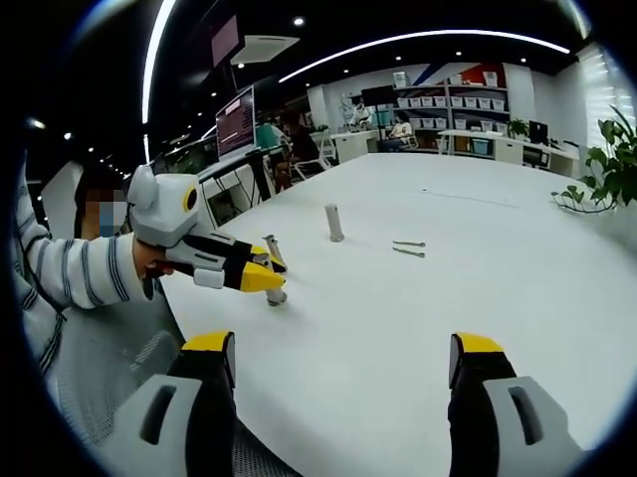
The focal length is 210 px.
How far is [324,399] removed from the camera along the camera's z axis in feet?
0.49

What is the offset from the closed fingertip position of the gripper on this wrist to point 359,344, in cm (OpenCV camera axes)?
(2.4, 4.0, 6.9)

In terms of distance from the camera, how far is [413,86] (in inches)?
150.11

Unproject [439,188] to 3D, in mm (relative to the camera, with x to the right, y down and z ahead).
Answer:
(295, -150, 511)

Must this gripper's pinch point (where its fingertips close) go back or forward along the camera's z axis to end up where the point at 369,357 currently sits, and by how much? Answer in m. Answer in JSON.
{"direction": "forward", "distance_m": 0.054}

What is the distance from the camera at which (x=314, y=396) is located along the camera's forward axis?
6.02 inches

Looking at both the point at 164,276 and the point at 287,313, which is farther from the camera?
the point at 164,276

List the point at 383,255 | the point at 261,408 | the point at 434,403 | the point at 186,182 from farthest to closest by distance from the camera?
the point at 383,255
the point at 186,182
the point at 261,408
the point at 434,403

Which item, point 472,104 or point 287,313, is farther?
point 472,104

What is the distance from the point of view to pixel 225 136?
2.418 ft

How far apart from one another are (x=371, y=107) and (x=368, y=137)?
88.7 centimetres

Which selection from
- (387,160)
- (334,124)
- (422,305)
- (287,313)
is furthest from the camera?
(334,124)

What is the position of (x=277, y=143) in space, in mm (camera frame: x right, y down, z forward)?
(-511, -938, 1785)

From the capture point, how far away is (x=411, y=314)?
0.21 metres

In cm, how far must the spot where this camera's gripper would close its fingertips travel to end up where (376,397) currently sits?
8.0

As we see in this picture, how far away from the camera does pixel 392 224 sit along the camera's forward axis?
1.271 ft

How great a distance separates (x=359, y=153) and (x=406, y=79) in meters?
2.98

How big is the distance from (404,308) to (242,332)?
198 mm

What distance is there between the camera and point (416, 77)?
12.491 ft

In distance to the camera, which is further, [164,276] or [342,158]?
[342,158]

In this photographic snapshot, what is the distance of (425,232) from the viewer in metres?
0.34

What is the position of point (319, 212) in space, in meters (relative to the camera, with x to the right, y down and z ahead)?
(-0.028, -0.074, 0.501)

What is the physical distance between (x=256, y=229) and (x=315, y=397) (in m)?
0.42

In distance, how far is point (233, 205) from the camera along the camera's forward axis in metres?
2.20

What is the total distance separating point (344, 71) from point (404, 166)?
565.3cm

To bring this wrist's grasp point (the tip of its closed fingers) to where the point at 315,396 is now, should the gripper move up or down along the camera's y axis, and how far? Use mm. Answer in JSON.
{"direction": "down", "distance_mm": 75}

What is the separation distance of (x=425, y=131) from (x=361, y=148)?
7.268 ft
